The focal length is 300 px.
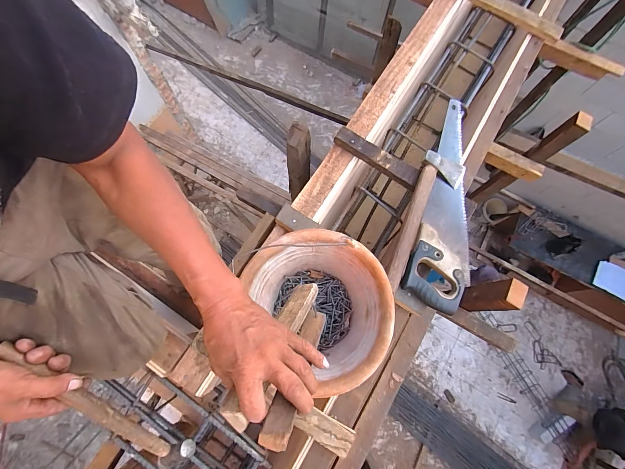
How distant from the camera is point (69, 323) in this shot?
1.352ft

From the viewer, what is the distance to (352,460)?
81.8 cm

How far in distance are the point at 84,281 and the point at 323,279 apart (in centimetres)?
40.4

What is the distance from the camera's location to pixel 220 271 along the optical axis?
0.357 metres

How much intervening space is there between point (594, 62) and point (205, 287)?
1.849m

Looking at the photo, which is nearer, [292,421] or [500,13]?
[292,421]

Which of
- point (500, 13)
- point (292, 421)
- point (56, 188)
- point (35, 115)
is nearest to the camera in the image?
point (35, 115)

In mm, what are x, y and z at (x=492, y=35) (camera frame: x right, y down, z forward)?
(789, -871, 1304)

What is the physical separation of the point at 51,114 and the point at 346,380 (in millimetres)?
455

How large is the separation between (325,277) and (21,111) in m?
0.510

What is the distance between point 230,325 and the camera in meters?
0.332

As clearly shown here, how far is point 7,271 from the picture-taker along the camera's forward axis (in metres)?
0.357

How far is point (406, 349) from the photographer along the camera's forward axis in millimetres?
912

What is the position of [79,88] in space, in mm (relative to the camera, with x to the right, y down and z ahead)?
(-174, -109, 223)

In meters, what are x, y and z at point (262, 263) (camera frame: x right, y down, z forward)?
(-0.084, 0.049, 0.498)

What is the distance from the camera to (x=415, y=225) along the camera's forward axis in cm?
60.8

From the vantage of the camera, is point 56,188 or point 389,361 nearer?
point 56,188

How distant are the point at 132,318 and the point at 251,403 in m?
0.282

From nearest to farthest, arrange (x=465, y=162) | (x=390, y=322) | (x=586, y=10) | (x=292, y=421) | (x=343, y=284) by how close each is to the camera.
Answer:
(x=292, y=421) < (x=390, y=322) < (x=343, y=284) < (x=465, y=162) < (x=586, y=10)

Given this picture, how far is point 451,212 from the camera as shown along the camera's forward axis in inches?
24.89

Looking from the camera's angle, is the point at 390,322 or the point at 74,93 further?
the point at 390,322

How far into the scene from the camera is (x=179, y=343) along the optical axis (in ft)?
1.840

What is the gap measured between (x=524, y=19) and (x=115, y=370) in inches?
48.39
